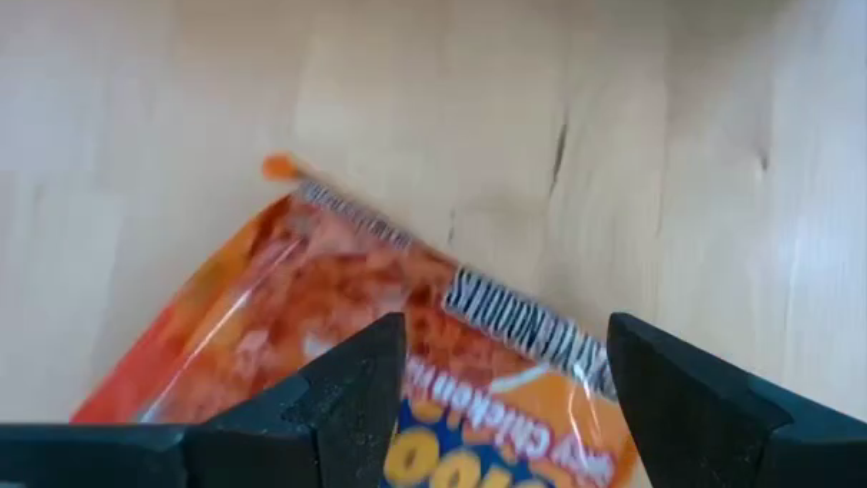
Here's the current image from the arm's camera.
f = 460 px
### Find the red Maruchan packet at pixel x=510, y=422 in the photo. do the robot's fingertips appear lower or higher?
higher

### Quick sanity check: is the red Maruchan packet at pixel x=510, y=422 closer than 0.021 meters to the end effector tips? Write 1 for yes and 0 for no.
0

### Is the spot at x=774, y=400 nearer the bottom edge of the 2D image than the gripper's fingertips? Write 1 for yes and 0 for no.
1

